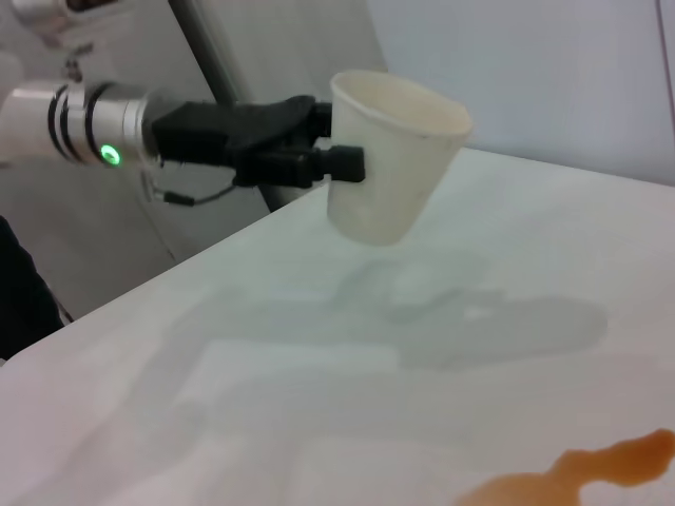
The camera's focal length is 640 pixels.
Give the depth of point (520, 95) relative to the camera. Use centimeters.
roughly 68.1cm
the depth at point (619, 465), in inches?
roughly 13.6in
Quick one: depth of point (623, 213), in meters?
roughly 0.558m
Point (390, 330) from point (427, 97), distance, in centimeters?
roughly 19.9cm
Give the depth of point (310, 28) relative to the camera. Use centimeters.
roughly 125.3cm
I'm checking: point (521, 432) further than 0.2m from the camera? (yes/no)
yes
